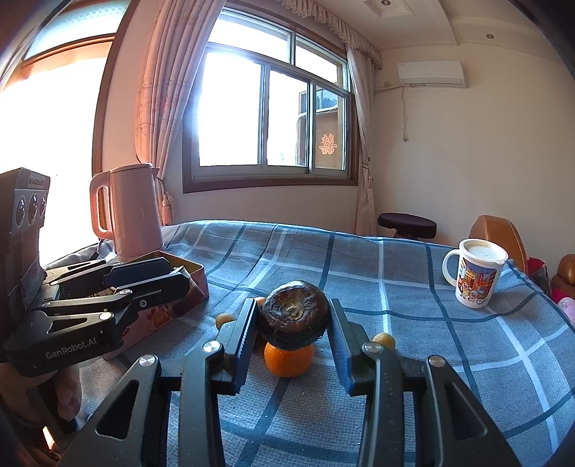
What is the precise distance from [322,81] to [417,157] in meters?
1.272

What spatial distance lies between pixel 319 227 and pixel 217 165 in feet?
3.662

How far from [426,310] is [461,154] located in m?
2.256

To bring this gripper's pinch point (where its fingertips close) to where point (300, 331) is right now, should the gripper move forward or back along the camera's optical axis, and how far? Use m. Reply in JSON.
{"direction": "back", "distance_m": 0.032}

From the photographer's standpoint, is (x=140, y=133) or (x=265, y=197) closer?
(x=140, y=133)

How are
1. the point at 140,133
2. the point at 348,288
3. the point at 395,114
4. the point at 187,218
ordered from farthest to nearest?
the point at 395,114 > the point at 187,218 > the point at 140,133 > the point at 348,288

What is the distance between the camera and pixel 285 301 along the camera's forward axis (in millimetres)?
111

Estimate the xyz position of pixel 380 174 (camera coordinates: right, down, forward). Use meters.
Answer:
(1.064, -0.859, 2.336)

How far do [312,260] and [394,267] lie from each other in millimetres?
158

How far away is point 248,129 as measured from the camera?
140.9 centimetres

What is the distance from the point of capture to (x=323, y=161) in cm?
205.2

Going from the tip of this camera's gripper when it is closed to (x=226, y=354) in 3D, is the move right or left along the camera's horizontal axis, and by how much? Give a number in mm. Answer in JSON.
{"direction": "left", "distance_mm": 25}

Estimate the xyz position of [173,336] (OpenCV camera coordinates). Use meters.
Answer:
(-0.141, 0.108, 0.226)

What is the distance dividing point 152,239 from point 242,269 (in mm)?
256

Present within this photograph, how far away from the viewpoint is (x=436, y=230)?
169.0 centimetres

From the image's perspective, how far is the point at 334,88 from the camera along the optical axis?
1.785 m

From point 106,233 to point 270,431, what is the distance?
1.791ft

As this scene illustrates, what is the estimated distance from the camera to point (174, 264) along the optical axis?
1.166ft

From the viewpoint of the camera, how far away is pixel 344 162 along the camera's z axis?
7.181 ft

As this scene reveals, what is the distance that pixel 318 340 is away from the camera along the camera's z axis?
0.238 metres

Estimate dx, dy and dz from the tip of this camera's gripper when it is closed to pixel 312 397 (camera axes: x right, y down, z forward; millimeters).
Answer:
(19, 96, 34)

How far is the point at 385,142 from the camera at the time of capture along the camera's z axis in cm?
218.7

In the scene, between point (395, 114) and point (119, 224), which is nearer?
point (119, 224)

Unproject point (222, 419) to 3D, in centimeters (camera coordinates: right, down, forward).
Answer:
(-5.5, 14.1, 13.4)

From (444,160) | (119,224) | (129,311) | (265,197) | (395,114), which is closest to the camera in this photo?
(129,311)

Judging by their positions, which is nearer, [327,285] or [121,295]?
[121,295]

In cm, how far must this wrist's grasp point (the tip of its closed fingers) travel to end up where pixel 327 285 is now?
24.6
